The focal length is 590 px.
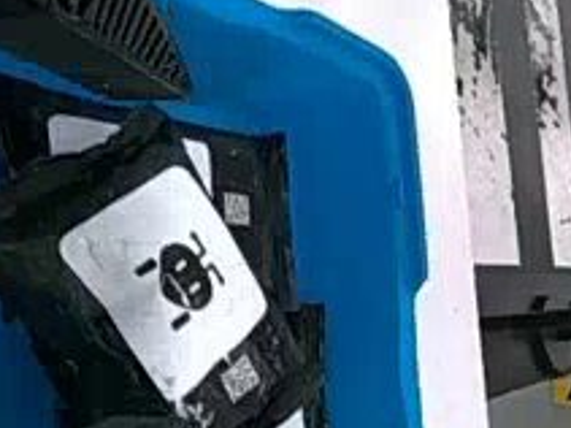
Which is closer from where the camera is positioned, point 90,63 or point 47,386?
point 90,63

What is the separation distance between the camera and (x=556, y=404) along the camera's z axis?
2.129m

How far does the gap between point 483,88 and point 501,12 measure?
450mm

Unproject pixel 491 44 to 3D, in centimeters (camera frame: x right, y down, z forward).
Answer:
(81.3, -67.4, 226.1)

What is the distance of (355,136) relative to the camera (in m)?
0.315

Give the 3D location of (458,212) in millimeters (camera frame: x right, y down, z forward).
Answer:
(142, -2, 467)

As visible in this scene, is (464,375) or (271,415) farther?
(464,375)

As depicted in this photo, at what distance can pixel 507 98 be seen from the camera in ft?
7.467

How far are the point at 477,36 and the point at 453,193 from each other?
6.349 feet

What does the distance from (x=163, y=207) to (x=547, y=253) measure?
241.1 cm

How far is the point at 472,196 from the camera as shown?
1965 mm

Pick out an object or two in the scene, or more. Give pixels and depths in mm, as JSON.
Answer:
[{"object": "uppermost black packet", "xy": [25, 250], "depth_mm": 183}, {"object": "small square code", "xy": [242, 377], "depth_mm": 224}, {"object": "white label", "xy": [166, 283], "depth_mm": 205}]

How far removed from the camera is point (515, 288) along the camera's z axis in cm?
207.6

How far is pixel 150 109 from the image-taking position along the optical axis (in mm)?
236

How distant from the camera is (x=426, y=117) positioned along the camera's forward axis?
17.98 inches

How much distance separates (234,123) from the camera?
1.057 ft

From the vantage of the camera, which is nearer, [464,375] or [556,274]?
[464,375]

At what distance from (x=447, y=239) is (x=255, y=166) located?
212 millimetres
